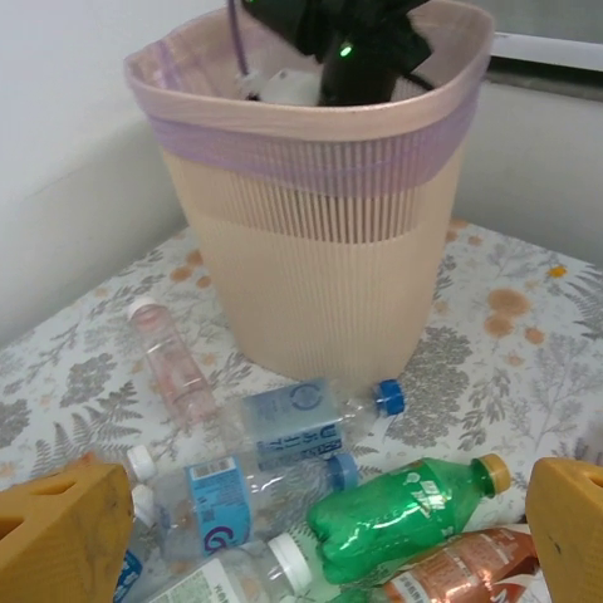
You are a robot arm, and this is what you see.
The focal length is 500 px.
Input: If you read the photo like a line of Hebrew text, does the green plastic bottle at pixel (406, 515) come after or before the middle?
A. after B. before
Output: B
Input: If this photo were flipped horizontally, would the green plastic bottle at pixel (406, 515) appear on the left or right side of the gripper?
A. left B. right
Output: A
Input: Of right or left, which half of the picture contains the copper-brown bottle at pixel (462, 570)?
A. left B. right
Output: B
